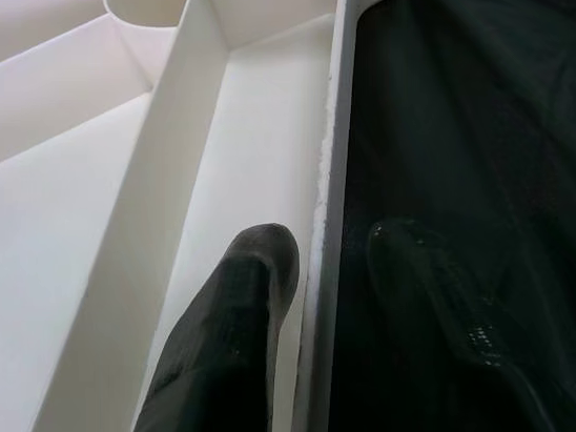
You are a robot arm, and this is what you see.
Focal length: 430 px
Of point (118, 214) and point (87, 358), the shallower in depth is point (87, 358).
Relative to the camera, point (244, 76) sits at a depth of 0.205m.
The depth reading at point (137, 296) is 0.127m.
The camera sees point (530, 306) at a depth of 0.112m.
